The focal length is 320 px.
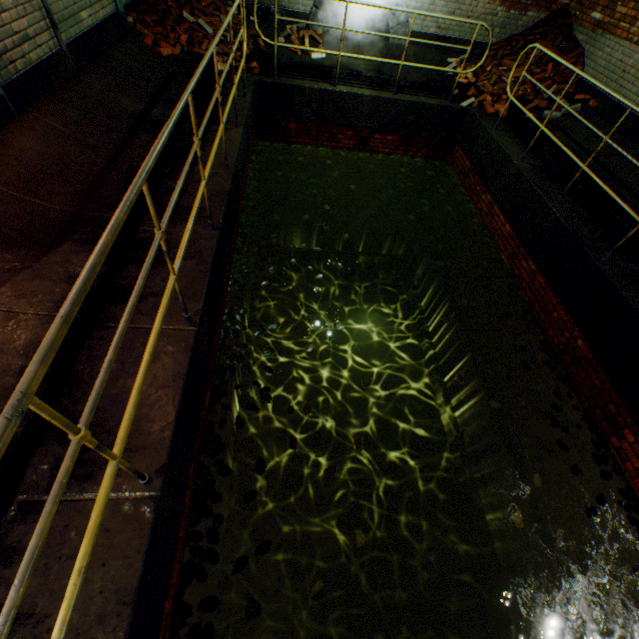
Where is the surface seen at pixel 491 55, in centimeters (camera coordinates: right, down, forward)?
(417, -640, 774)

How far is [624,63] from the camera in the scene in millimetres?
6039

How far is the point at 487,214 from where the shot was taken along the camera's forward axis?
6336 millimetres

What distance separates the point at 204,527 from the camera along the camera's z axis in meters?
3.67

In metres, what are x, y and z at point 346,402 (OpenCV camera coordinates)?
(0.68, 2.06, 7.90)

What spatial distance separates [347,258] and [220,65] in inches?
222

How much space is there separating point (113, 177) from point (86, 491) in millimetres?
3270

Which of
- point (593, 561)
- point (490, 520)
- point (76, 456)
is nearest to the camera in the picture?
point (76, 456)

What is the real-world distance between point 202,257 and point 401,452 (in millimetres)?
6074

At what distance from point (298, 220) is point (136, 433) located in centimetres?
785

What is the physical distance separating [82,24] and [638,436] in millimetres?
8989

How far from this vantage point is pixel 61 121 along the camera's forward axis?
3.75m

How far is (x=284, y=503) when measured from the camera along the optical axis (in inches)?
243

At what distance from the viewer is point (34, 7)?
3744 millimetres

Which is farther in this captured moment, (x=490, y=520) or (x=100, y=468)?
(x=490, y=520)

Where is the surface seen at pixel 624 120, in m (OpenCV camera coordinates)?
(5.63, -3.68, 5.90)

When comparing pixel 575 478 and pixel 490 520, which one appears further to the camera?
pixel 490 520

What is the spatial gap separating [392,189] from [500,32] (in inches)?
170

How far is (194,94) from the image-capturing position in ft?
17.3

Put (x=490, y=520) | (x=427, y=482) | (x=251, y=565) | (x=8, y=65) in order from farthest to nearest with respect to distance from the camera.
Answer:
(x=427, y=482)
(x=490, y=520)
(x=251, y=565)
(x=8, y=65)

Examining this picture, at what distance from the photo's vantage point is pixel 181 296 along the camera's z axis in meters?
2.47

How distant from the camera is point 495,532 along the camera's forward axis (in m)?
5.73

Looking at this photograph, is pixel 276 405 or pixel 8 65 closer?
pixel 8 65
